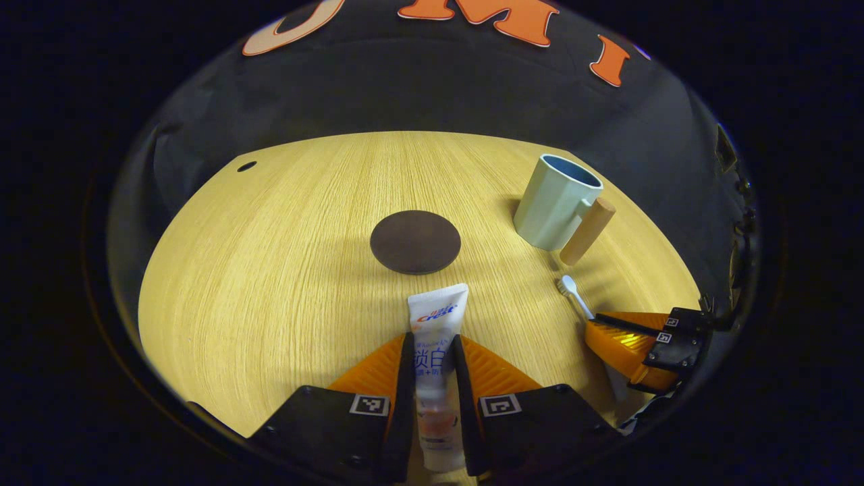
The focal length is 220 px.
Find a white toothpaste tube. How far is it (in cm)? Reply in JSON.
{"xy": [436, 308], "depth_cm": 15.7}
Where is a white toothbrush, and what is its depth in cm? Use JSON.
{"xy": [568, 284], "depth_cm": 20.8}
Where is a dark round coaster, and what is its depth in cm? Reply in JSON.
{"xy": [415, 240], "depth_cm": 25.1}
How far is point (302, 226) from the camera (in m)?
0.26
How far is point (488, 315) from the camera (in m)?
0.19
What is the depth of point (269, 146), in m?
0.53
